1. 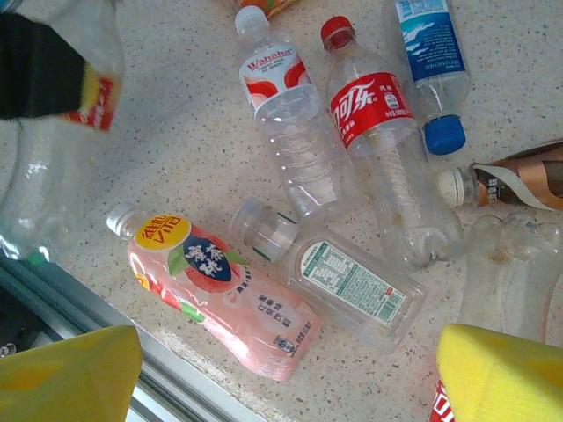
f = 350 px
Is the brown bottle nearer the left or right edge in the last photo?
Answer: Right
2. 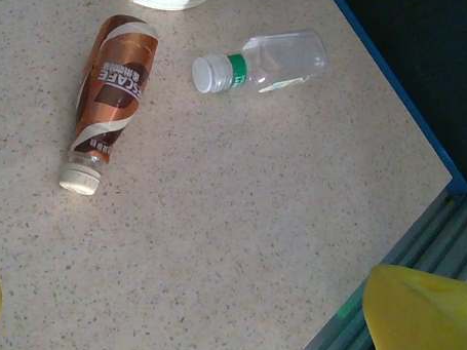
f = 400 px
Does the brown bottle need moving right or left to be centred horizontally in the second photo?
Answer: Right
